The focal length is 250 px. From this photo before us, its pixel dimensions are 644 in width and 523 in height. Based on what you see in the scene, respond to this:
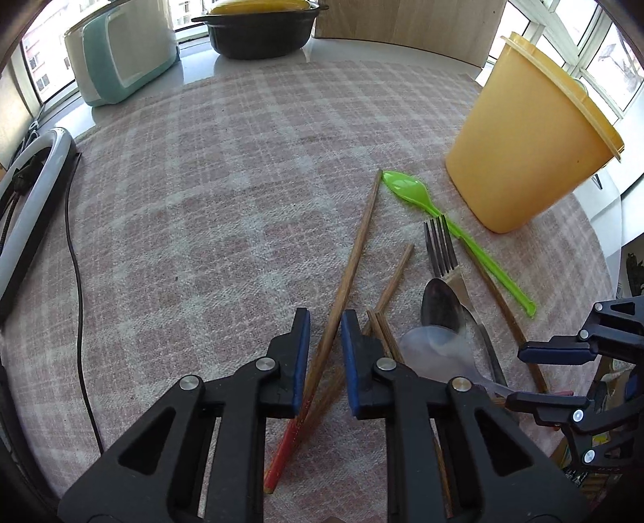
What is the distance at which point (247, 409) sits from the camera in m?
0.06

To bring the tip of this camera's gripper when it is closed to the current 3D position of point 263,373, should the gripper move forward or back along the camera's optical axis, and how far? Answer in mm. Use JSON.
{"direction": "back", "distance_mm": 58}

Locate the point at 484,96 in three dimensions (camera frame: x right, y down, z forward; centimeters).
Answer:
(11.8, -11.6, 12.6)

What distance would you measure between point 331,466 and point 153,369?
0.11 meters

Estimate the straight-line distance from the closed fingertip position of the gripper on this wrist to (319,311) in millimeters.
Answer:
5

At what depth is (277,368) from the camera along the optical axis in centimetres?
7.6

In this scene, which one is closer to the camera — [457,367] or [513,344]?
[457,367]

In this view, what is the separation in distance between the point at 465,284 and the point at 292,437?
0.15 meters

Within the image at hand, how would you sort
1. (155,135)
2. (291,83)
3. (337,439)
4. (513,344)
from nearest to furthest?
(337,439) → (513,344) → (155,135) → (291,83)

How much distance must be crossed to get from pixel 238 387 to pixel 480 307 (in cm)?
16.1

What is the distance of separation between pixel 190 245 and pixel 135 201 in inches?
2.69

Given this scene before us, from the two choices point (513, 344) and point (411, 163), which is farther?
point (411, 163)

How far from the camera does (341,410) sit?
0.369 ft

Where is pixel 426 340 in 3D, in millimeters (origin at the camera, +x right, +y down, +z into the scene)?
(58, 48, 124)

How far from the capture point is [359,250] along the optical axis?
0.15 metres

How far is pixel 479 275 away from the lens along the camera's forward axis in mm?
158

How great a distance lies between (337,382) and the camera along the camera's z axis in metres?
0.12

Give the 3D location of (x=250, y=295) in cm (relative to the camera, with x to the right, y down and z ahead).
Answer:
(-4.0, 2.3, 13.1)

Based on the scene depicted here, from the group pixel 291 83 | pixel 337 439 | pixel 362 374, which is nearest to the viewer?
pixel 362 374

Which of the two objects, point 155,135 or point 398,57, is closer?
point 155,135

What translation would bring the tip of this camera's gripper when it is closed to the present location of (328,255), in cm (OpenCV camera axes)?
(0.3, -3.4, 1.7)

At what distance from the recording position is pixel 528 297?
0.16 meters

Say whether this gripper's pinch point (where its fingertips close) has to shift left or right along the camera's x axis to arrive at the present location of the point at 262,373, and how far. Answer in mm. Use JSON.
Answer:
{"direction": "left", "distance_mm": 20}

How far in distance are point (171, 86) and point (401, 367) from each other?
35.3cm

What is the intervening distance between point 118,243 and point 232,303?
0.10 meters

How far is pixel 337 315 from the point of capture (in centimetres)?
13.1

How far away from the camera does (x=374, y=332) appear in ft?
0.43
